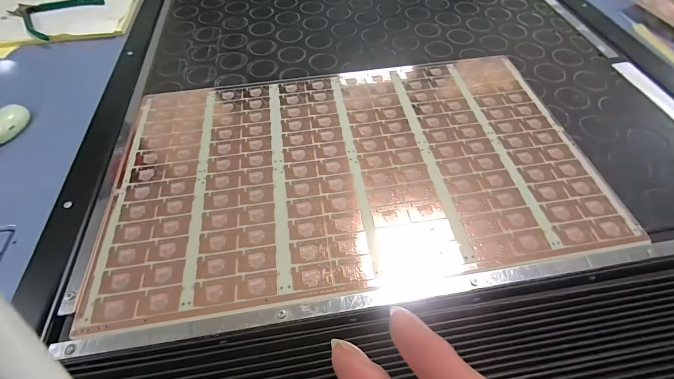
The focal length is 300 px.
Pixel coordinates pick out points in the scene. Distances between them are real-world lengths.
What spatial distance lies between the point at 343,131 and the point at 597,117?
1.032 feet

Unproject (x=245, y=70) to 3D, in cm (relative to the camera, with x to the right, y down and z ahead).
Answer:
(-13.4, -17.5, 44.4)

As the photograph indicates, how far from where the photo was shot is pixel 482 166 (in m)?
0.332

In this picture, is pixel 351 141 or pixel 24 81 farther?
pixel 24 81

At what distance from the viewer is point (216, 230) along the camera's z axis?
11.79 inches

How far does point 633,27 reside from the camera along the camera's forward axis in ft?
1.548

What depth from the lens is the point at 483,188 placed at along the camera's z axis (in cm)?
31.8

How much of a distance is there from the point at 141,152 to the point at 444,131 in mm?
361

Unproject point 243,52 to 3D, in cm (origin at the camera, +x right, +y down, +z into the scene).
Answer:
(-14.6, -21.2, 47.0)

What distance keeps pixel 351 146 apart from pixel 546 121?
0.244 meters

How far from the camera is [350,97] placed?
1.313 ft

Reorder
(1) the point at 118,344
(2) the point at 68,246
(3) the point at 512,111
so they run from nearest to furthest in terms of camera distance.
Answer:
(1) the point at 118,344 → (2) the point at 68,246 → (3) the point at 512,111

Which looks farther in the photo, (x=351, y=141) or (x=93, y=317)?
(x=351, y=141)

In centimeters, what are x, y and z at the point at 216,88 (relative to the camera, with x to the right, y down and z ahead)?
(-16.6, -14.0, 41.9)

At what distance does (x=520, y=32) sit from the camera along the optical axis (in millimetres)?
476

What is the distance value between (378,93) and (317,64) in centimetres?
10.8

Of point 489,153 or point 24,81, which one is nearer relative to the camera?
point 489,153

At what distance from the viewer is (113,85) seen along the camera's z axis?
1.405 feet

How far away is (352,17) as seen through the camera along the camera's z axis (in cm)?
51.5

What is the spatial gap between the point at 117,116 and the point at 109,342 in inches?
10.99

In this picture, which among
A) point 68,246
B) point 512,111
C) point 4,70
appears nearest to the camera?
point 68,246

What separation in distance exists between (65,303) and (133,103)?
0.848ft

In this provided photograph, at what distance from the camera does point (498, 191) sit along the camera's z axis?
31.5 centimetres
